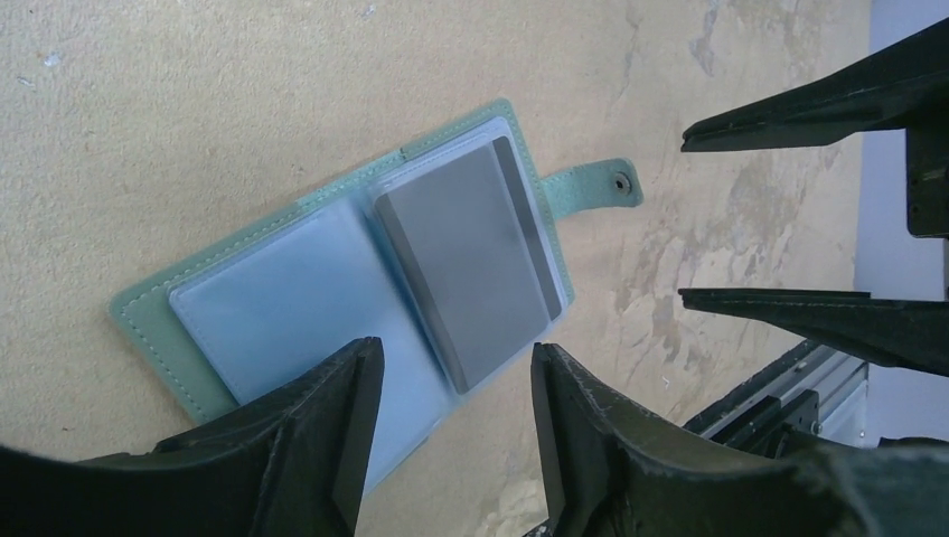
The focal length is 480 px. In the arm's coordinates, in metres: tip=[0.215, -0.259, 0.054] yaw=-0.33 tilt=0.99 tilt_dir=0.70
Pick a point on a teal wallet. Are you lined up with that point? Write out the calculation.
Teal wallet: pixel (410, 254)
Going straight down, the gripper lands at: (396, 333)
Gap right in the image ~ 0.002 m
Gap up in the image ~ 0.029 m
Image right, in the arm's axes = (cos(yaw), sin(yaw)) = (cos(-0.33), sin(-0.33)) = (0.946, -0.324)
Image up, in the arm's axes = (-sin(yaw), cos(yaw)) = (0.324, 0.946)
Move = gap right * image right + gap up * image up = 0.002 * (0.946, -0.324) + 0.029 * (0.324, 0.946) = (0.011, 0.027) m
New position = tip + move = (0.215, -0.259) + (0.011, 0.027) = (0.226, -0.232) m
Length of the move = sqrt(0.011**2 + 0.027**2) = 0.029 m
Lined up (within 0.02 m)? 0.029 >= 0.02, so no
